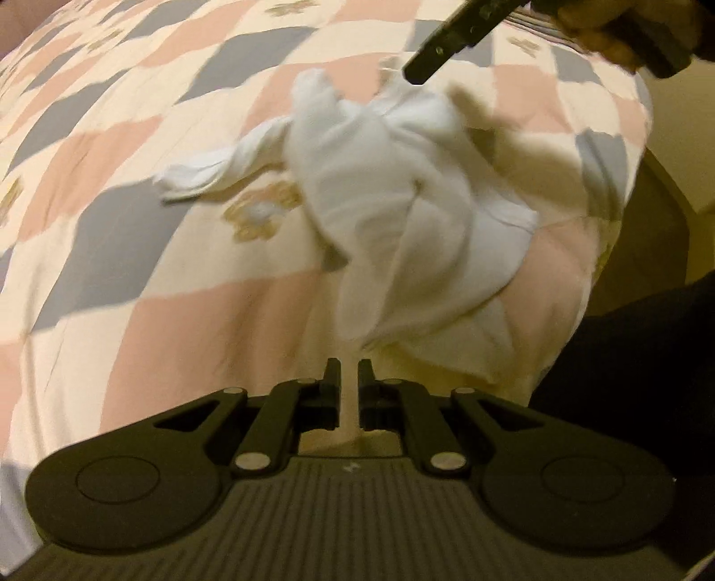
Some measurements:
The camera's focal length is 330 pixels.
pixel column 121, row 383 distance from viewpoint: 177 mm
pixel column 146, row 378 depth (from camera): 182 mm
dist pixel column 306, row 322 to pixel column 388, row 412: 124 mm
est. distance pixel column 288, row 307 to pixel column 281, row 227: 60 mm
